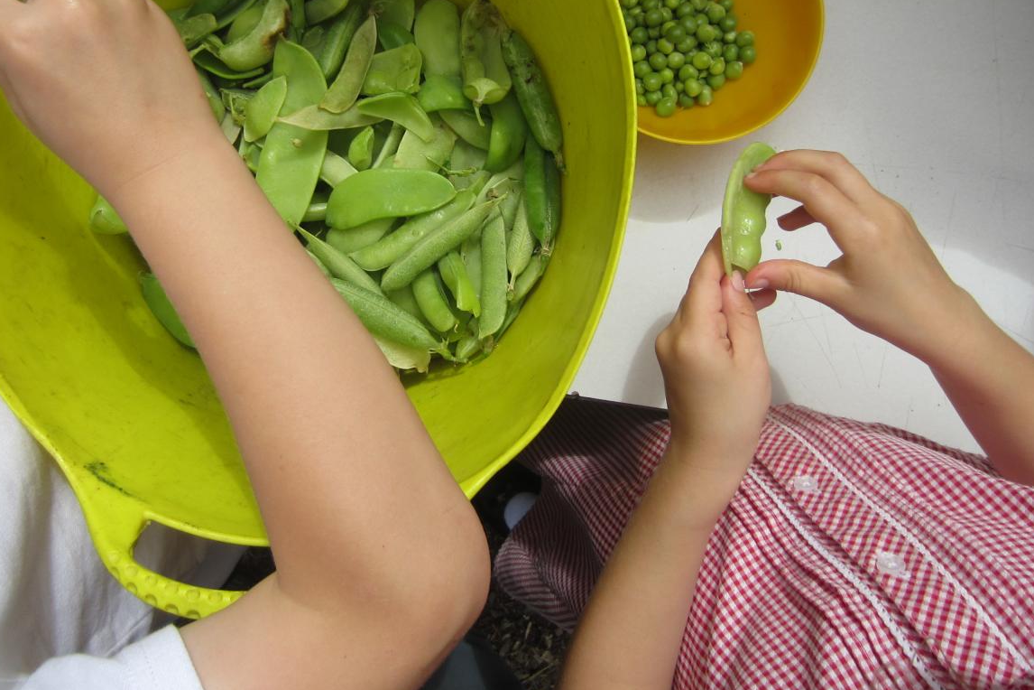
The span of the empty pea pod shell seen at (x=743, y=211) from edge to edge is 0.02m.
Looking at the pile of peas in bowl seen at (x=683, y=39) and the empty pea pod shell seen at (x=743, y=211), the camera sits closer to the empty pea pod shell.
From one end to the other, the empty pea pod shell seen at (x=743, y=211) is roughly 0.07m.
